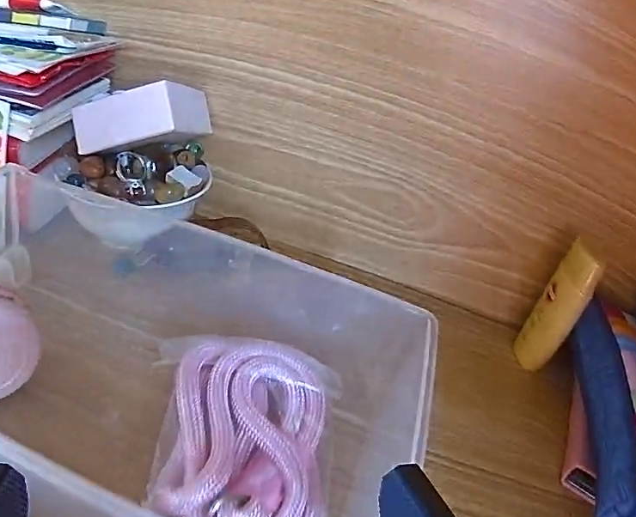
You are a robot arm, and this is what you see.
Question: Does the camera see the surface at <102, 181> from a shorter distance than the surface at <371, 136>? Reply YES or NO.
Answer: YES.

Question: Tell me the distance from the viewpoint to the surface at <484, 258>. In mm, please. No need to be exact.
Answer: 395

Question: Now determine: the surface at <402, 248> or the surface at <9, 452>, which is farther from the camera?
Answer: surface at <402, 248>

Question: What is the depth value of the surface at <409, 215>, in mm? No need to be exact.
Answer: 392

